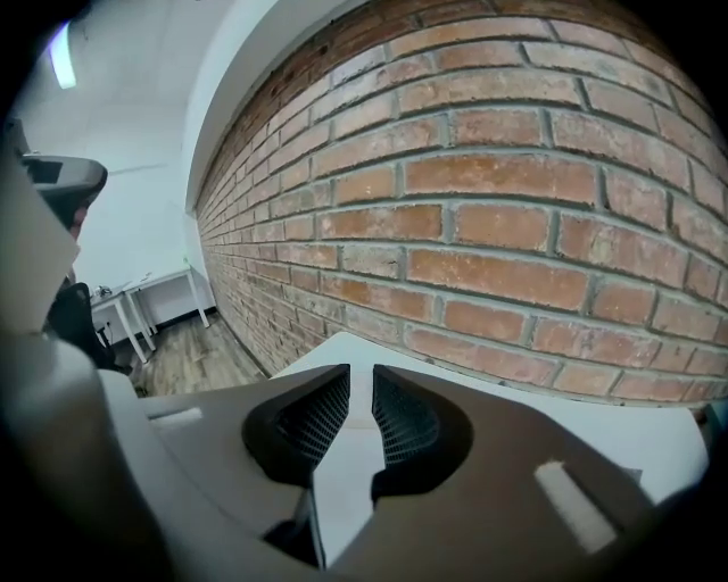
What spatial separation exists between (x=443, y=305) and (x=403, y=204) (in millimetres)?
145

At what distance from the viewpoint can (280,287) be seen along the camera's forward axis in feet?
1.560

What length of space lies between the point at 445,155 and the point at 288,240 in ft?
1.182

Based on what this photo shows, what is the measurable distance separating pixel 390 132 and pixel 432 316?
26.2cm

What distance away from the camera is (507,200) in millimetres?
138

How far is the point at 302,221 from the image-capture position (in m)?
0.336

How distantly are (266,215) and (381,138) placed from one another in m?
0.368

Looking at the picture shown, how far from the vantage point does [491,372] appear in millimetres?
196

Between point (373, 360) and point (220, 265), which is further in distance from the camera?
point (220, 265)

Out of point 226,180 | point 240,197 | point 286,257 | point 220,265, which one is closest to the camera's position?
point 286,257

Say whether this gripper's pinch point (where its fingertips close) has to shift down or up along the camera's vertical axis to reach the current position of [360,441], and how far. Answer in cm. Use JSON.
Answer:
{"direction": "down", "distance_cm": 11.6}

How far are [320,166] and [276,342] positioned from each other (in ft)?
2.190

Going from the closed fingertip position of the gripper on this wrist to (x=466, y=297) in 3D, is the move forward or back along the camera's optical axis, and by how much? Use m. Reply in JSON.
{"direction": "forward", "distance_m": 0.088}

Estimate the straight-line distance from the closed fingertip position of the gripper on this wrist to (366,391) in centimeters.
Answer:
13.9

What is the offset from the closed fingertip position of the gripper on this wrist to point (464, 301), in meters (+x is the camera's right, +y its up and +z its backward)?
(0.136, 0.032, -0.092)

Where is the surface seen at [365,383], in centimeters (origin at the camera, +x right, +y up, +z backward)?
(0.3, -14.0, -22.3)

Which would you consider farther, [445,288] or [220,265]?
[220,265]

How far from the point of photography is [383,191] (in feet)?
0.714

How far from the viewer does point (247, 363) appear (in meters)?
1.186

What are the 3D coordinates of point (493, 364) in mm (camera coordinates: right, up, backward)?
(181, -110, -192)

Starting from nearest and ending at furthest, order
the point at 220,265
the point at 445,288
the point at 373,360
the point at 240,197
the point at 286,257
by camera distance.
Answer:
1. the point at 445,288
2. the point at 373,360
3. the point at 286,257
4. the point at 240,197
5. the point at 220,265

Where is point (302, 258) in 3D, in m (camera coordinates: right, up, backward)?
(-0.138, 0.061, -0.370)

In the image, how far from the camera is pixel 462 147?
14.5 centimetres

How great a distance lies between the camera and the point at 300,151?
28.1 cm

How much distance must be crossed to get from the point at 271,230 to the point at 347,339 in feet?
1.154

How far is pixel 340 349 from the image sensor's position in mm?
296

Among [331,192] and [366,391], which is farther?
[331,192]
